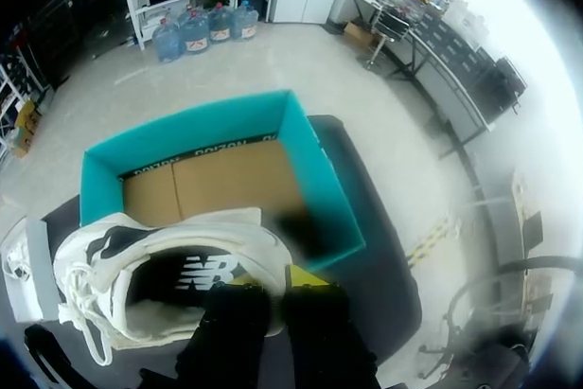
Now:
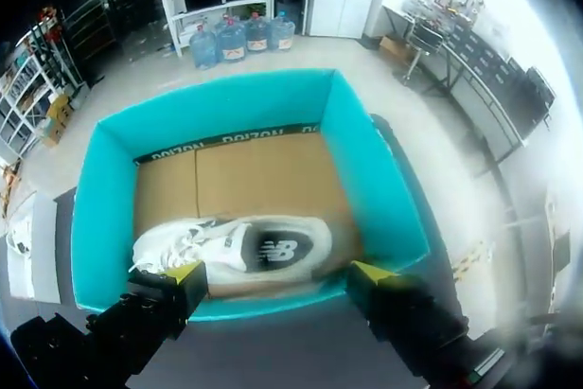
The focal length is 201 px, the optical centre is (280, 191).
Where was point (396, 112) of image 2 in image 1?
[358, 97]
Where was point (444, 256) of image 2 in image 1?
[395, 241]
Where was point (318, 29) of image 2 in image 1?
[282, 16]
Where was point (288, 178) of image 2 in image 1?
[252, 183]
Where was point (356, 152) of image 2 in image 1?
[306, 163]
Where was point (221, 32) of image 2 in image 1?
[185, 24]
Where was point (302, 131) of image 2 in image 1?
[263, 139]
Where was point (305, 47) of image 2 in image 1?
[268, 34]
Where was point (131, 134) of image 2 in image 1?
[115, 157]
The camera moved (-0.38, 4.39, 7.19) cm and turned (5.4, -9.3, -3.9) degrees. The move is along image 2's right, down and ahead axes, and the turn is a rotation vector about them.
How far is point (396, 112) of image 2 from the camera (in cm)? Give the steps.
Same point in image 1: (358, 97)
Lens distortion: too large to triangulate
Estimated depth ≈ 153.1 cm
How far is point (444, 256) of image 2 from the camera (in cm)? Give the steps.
Same point in image 1: (395, 241)
Lens distortion: too large to triangulate
Estimated depth ≈ 29.7 cm
